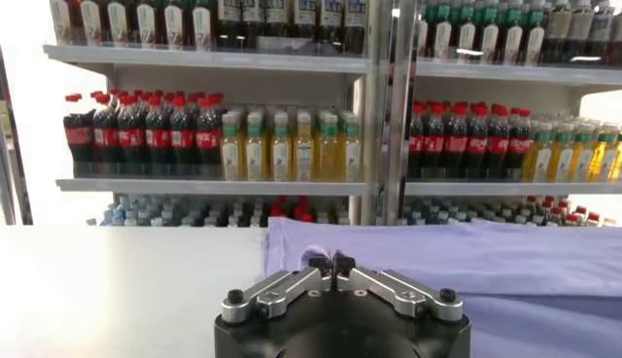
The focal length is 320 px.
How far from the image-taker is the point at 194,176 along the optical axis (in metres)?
0.940

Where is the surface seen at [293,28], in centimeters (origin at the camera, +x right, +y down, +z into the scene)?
(-4.9, -44.3, 91.2)

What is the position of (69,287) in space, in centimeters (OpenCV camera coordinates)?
(-21.7, 9.2, 28.5)

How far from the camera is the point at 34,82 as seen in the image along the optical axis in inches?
56.26

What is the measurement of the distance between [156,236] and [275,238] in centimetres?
14.3

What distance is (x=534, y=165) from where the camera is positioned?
102.2cm

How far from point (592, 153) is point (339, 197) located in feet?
2.754

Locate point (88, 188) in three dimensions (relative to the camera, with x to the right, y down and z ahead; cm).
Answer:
(-63.3, 1.2, 90.6)

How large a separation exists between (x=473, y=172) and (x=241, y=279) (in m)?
0.925

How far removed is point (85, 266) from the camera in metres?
0.321

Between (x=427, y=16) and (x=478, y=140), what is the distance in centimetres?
40.4

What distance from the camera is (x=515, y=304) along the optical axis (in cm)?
28.7

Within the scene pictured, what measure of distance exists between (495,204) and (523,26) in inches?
25.15

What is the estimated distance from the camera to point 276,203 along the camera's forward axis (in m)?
1.105

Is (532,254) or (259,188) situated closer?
(532,254)

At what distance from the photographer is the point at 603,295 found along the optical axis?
0.300 metres

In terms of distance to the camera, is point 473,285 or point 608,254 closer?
point 473,285

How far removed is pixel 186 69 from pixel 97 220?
60.4cm

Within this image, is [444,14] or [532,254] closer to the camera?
[532,254]

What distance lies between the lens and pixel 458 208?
1189mm

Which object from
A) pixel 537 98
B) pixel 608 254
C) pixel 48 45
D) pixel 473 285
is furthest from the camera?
pixel 537 98

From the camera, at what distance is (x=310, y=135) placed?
3.122 ft

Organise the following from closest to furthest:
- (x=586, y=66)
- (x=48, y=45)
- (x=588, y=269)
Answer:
1. (x=588, y=269)
2. (x=48, y=45)
3. (x=586, y=66)
